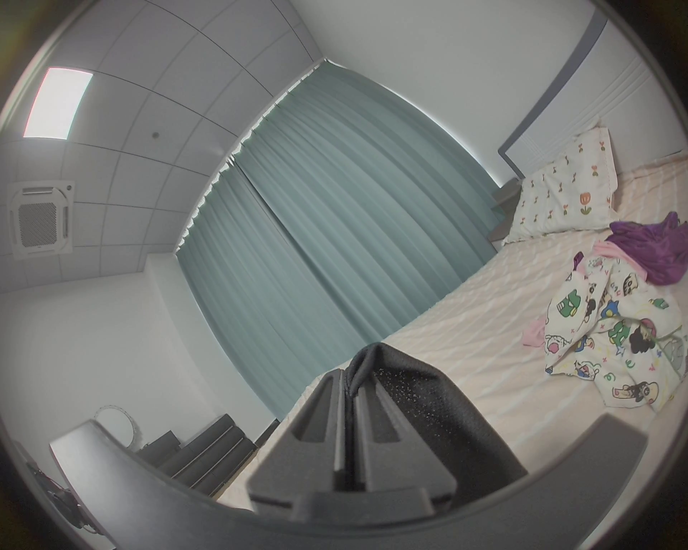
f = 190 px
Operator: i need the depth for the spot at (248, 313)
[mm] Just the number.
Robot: 1885
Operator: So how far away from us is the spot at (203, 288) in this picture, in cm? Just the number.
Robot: 209.4
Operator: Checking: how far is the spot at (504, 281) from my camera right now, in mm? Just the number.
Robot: 596
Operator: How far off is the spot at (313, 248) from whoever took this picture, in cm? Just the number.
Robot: 157.9
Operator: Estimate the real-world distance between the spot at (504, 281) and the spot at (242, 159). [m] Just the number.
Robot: 2.515
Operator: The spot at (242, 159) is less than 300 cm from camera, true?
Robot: yes
